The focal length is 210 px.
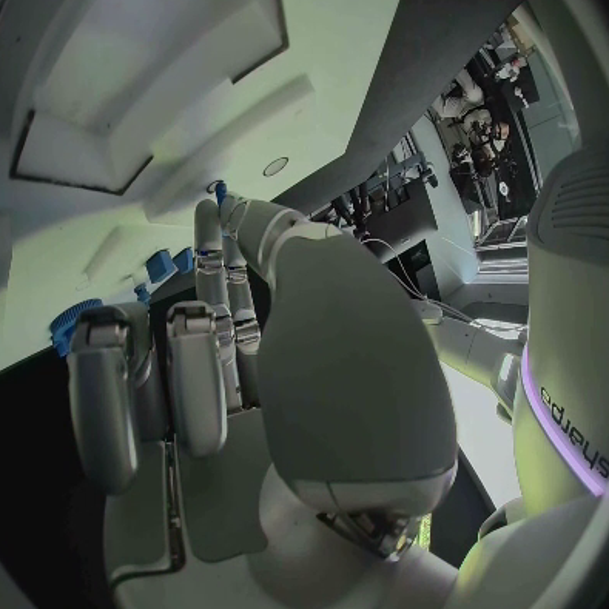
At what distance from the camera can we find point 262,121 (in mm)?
83

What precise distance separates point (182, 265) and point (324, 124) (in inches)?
6.54

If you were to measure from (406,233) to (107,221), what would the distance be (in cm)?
154.4

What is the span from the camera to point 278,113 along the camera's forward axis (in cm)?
8.4

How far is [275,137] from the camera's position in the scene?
105 mm

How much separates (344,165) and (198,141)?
0.914ft

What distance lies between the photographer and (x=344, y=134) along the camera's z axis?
17.4 cm

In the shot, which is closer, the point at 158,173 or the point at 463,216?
the point at 158,173

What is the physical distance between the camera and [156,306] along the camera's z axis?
0.41 metres

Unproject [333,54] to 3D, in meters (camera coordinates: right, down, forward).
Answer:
(0.017, -0.093, 0.070)

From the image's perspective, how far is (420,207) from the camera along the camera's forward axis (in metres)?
1.28

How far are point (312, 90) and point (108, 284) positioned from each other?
0.669 feet

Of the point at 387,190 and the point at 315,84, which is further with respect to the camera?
the point at 387,190

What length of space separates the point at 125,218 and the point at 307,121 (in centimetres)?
11.9

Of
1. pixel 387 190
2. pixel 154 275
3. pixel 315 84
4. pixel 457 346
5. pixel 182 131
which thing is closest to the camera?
pixel 182 131

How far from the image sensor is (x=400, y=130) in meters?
0.26

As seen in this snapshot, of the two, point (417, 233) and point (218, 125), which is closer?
point (218, 125)

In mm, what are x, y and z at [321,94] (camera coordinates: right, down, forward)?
(13, -96, 96)

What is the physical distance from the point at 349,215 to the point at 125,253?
71.1cm

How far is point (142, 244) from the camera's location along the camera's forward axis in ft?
0.38

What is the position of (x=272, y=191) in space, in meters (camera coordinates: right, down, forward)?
(-0.033, -0.095, 0.203)

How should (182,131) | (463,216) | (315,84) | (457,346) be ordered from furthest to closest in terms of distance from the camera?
1. (463,216)
2. (457,346)
3. (315,84)
4. (182,131)

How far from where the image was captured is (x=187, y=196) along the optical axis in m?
0.10
